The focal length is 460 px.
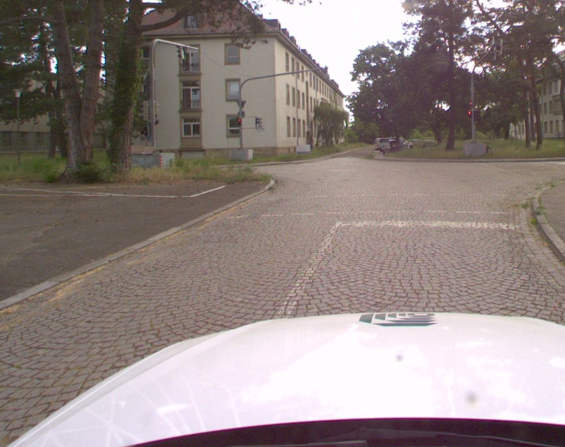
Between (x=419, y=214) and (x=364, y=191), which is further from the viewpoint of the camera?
(x=364, y=191)

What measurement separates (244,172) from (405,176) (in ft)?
20.6

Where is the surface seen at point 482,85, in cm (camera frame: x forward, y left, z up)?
(3660, -1740, 1160)

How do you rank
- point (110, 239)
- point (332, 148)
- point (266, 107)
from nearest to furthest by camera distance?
point (110, 239)
point (266, 107)
point (332, 148)

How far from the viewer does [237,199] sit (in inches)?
519

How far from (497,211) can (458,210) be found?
83 cm

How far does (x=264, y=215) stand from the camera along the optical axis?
33.3ft

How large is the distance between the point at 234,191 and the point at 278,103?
32330 millimetres

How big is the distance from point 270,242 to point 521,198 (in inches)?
280

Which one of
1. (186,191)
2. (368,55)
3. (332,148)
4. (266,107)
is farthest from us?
(332,148)

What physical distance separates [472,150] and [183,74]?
2926 centimetres

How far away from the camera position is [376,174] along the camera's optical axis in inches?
758

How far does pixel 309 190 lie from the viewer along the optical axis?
14296mm

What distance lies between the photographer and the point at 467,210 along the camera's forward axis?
30.0ft

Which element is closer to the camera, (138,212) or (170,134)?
(138,212)

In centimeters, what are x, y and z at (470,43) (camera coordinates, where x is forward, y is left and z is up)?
(3051, -1367, 1285)

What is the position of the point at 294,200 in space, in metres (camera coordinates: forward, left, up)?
(12.14, -0.38, 0.57)

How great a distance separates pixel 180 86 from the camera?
4677 cm

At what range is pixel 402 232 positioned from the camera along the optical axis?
7.36 m

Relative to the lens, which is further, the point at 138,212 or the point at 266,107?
the point at 266,107

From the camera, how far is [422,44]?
3431 cm

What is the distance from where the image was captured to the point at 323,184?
16.0 metres

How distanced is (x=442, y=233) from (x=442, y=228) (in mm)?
369
